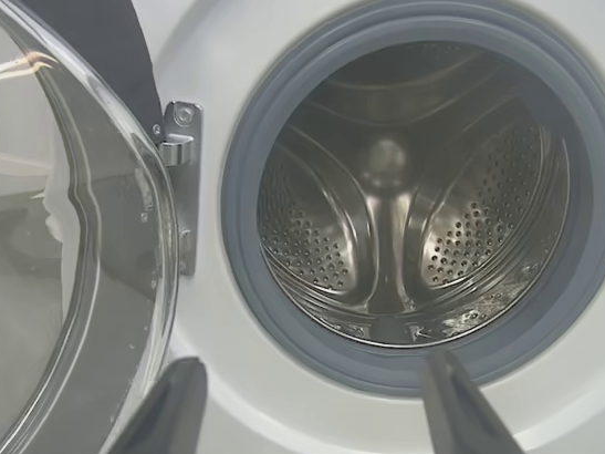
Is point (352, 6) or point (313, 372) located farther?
point (313, 372)

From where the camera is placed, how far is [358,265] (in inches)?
29.36

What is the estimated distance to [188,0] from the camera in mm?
408

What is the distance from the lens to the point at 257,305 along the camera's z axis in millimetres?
482

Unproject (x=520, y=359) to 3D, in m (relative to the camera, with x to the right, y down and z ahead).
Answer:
(0.204, 0.123, 0.486)

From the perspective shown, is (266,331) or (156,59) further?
(266,331)

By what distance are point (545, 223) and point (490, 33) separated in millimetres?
173

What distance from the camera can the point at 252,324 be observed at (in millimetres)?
490

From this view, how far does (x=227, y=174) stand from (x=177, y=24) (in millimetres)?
112

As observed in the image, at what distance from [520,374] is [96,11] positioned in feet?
1.461

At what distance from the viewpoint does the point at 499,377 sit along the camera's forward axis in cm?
49.5

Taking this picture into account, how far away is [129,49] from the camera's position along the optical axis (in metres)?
0.348

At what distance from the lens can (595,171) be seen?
44.0 cm

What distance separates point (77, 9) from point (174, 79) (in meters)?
0.128

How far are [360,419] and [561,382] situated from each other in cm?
19.6

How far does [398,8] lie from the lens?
42.0 cm

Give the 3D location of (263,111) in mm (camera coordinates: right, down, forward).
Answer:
(-29, -87, 438)

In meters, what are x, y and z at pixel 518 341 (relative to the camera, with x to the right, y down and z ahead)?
(0.199, 0.105, 0.484)

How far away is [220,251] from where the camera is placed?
0.472m

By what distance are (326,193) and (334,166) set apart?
0.039 m
